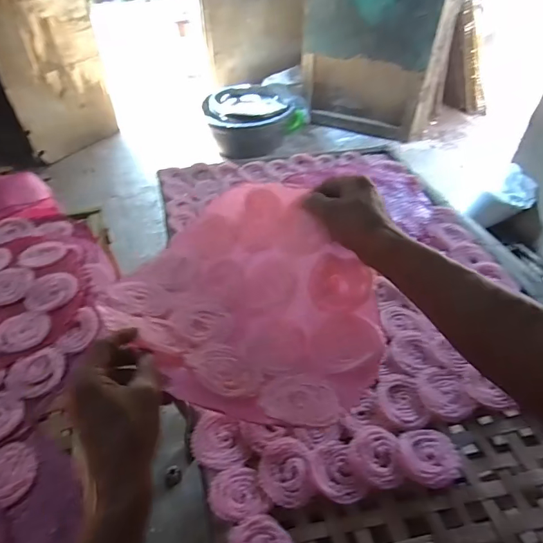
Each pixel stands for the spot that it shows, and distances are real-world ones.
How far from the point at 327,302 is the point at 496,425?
306 mm

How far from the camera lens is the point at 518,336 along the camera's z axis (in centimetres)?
33.2

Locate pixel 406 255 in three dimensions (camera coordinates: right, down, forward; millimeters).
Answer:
(129, -13, 416)

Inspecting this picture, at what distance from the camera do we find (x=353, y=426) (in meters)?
0.549

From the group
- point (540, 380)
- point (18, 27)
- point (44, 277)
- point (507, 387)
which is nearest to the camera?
point (540, 380)

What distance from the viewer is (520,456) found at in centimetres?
52.6

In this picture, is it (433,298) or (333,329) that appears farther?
(333,329)

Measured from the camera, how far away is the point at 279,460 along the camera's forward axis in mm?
513

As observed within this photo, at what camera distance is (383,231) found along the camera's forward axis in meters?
0.432

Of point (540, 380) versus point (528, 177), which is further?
point (528, 177)

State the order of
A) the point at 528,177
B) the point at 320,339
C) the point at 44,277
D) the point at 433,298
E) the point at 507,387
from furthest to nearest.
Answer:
the point at 528,177 → the point at 44,277 → the point at 320,339 → the point at 433,298 → the point at 507,387

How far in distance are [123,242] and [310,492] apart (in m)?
1.925

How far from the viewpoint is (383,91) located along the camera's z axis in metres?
2.625

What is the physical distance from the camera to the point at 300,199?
1.692ft

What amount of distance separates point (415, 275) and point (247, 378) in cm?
19.5

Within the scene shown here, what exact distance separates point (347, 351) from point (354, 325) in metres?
0.033

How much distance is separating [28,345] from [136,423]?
1.209 ft

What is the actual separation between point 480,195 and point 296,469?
2.038 m

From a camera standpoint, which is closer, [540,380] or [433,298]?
[540,380]

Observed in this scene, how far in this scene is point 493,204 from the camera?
6.984 feet

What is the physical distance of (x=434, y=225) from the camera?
86.0 centimetres

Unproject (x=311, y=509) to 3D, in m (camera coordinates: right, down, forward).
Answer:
(0.048, 0.287, 0.484)

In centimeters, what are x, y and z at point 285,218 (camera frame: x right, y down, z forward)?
(1.6, -6.3, 53.2)
